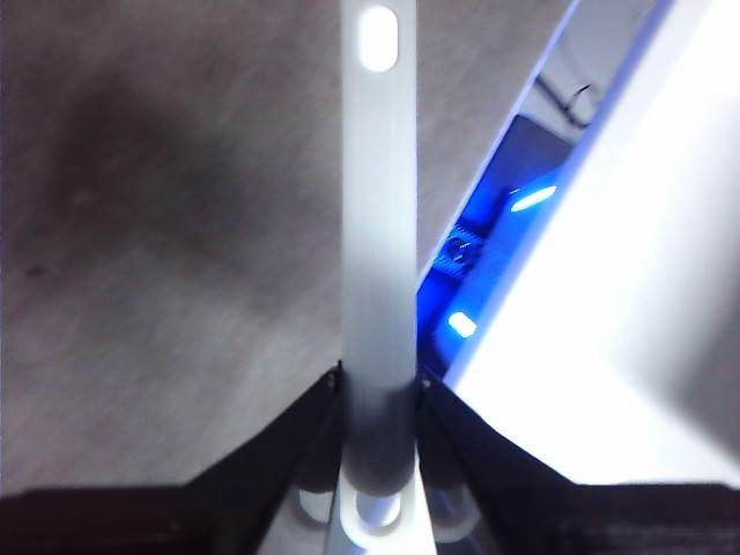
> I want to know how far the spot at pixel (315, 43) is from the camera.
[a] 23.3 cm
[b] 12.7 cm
a
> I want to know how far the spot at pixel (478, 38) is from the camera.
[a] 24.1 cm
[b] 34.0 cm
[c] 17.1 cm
a
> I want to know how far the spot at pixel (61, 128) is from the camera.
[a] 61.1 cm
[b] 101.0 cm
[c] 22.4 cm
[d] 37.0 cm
c
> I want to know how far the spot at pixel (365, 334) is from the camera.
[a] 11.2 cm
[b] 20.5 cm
a
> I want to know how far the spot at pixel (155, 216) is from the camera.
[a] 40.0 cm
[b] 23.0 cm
b
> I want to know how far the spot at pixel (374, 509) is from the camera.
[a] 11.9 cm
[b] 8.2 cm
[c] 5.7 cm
a
